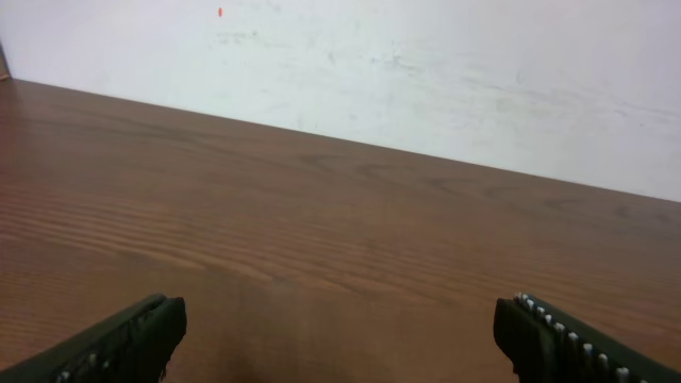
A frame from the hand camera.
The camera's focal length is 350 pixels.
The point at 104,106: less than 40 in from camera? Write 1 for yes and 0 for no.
1

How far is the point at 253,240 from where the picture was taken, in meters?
0.352 m

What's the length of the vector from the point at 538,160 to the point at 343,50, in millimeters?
404 mm

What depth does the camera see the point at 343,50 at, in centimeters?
53.3 cm

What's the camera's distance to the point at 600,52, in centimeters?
53.6 cm

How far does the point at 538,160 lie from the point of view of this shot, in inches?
24.7 in

